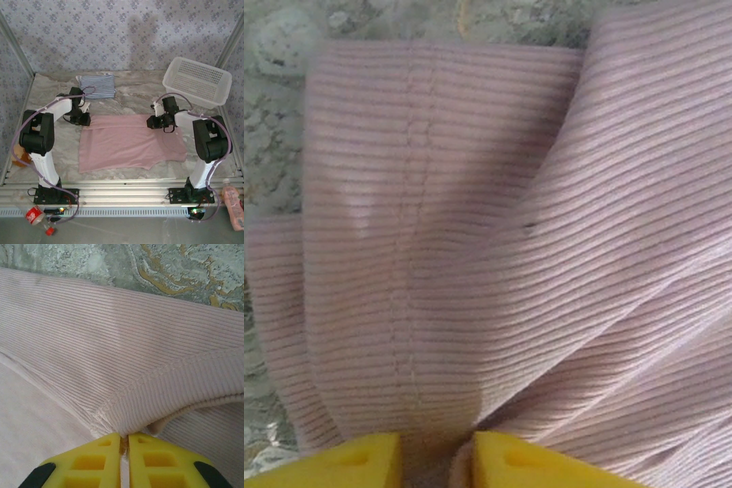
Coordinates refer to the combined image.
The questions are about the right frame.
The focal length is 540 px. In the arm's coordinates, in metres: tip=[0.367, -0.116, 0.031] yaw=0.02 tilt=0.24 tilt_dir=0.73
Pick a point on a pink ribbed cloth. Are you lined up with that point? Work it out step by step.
Pink ribbed cloth: pixel (531, 247)
Spot straight below the gripper: (436, 462)
Gap right in the picture: about 0.014 m
Gap up in the picture: about 0.040 m
Picture right, in the arm's axes = (cos(yaw), sin(yaw)) = (cos(0.02), sin(0.02)) = (1.000, 0.020)
Picture up, in the arm's axes = (-sin(yaw), cos(yaw)) = (-0.020, 1.000)
Move = gap right * picture right + gap up * picture up = 0.014 * (1.000, 0.020) + 0.040 * (-0.020, 1.000) = (0.013, 0.040) m
New position = tip + move = (0.367, -0.116) + (0.013, 0.040) = (0.380, -0.076) m
Distance to move = sqrt(0.013^2 + 0.040^2) = 0.042 m
Lined up (within 0.02 m)? 0.042 >= 0.02, so no
